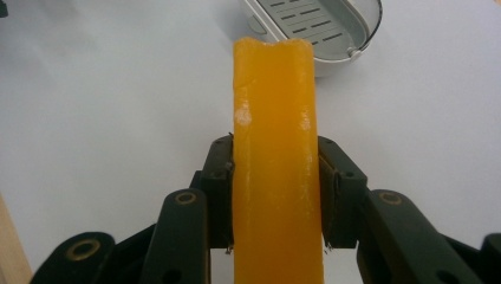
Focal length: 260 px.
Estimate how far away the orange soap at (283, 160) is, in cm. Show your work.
Physical size ≈ 2.7 cm
Edges: (235, 162), (316, 159)
Apparent size = √((316 - 235)² + (162 - 159)²) = 81 px
Distance from the camera = focal length · physical size / apparent size = 260 · 2.7 / 81 = 8.7 cm
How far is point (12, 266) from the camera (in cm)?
19.5
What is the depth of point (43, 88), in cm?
23.8
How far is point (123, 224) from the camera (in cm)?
20.6
